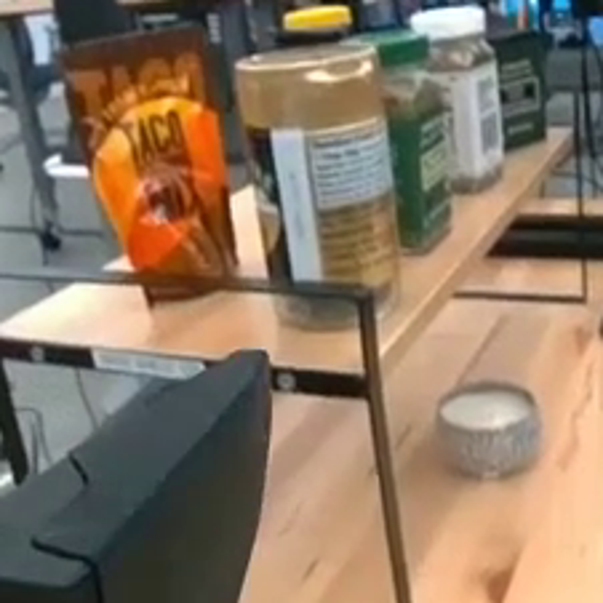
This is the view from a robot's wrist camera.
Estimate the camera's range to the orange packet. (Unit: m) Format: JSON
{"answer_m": 0.402}

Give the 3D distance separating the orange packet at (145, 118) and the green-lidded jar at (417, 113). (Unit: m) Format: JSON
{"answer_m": 0.128}

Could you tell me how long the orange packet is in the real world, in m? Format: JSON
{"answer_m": 0.111}

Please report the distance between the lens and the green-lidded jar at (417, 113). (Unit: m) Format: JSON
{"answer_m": 0.414}

